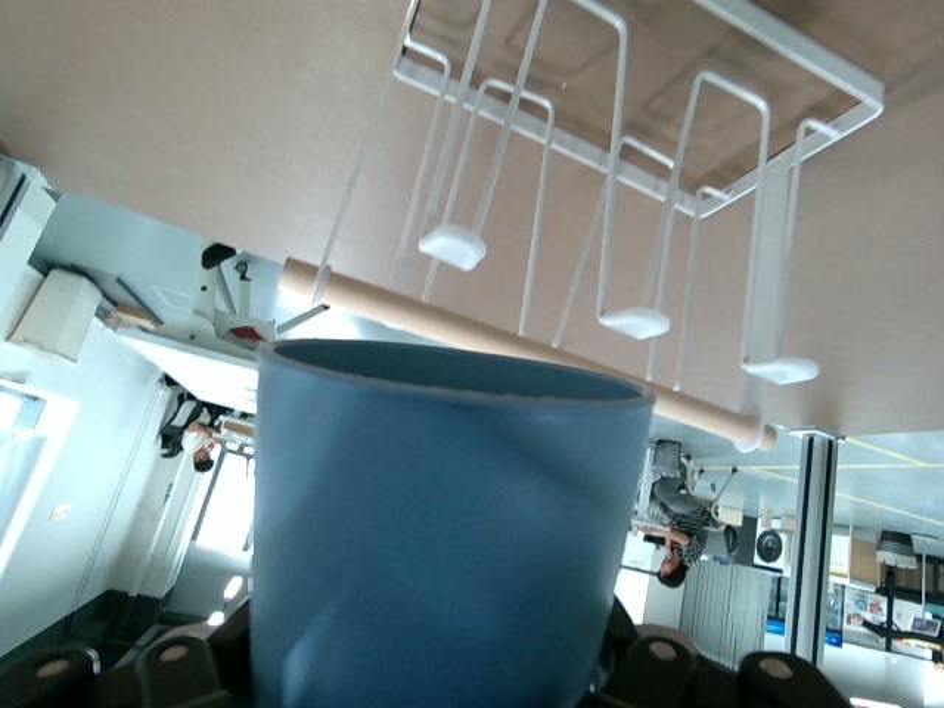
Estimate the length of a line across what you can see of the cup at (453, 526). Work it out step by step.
Physical span ~ 6.4 cm
Edges: (254, 522), (626, 531)
Span in the image = sqrt((626 - 254)**2 + (531 - 522)**2) = 372 px
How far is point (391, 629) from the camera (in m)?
0.086
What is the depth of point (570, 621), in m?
0.095
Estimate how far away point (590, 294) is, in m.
0.579
